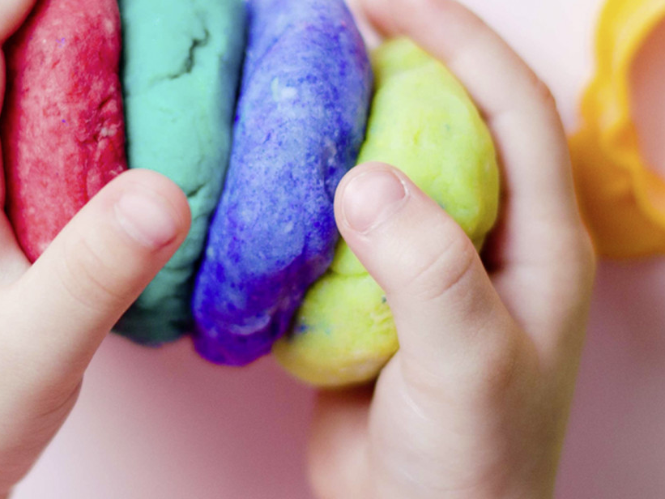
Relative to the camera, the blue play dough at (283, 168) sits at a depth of 17.3cm.
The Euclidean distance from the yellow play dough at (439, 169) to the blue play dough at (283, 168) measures 2.4cm.
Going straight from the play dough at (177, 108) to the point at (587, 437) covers 12.8cm.
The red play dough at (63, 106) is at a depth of 17.1cm.
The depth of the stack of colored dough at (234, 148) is 18.2cm.
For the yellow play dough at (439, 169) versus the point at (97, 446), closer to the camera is the yellow play dough at (439, 169).
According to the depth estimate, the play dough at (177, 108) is 17.7cm from the camera.
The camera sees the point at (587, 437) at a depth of 24.8cm.
